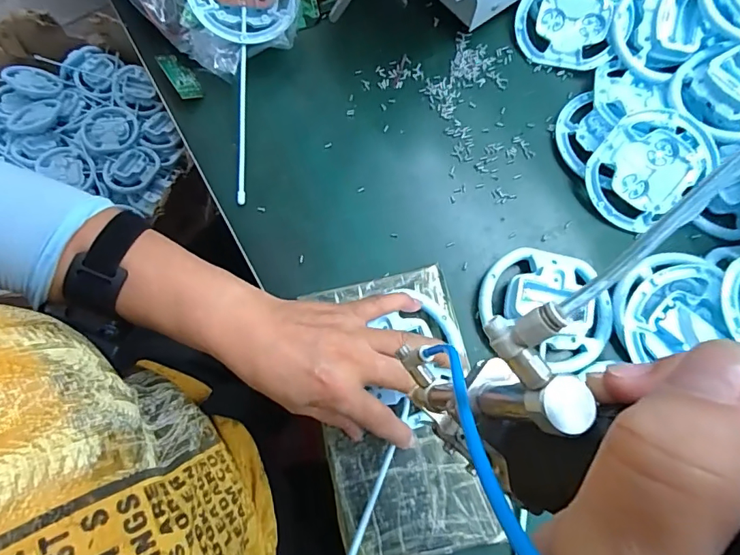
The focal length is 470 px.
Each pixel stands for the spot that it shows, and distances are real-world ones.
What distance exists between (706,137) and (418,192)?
0.823 ft

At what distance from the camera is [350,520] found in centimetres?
34.7

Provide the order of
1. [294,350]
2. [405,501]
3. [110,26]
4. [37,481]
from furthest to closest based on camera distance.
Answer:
[110,26] > [405,501] > [294,350] > [37,481]

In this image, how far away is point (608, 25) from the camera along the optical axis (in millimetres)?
461

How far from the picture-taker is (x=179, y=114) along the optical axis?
1.459 feet

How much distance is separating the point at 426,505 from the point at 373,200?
251mm

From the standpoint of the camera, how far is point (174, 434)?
0.989 ft

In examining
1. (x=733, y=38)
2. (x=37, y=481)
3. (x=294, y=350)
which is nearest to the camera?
(x=37, y=481)

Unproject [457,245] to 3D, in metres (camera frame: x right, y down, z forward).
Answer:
(0.077, -0.030, 0.426)

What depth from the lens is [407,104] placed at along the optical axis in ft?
1.518

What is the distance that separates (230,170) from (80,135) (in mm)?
639

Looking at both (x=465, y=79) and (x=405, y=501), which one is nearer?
(x=405, y=501)

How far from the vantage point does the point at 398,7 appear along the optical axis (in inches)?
19.42

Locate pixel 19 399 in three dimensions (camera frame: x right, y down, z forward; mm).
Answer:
(-147, 51, 192)

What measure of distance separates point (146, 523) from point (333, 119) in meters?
0.368

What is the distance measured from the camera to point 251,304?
1.036 feet

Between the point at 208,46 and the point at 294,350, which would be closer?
the point at 294,350

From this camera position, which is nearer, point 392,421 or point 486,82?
point 392,421

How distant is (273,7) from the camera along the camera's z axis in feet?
1.439

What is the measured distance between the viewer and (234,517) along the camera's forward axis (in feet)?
1.021

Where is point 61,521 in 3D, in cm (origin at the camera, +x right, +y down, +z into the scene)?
(-12.1, 9.5, 18.3)

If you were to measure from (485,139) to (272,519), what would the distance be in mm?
390

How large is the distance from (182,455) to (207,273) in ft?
0.374
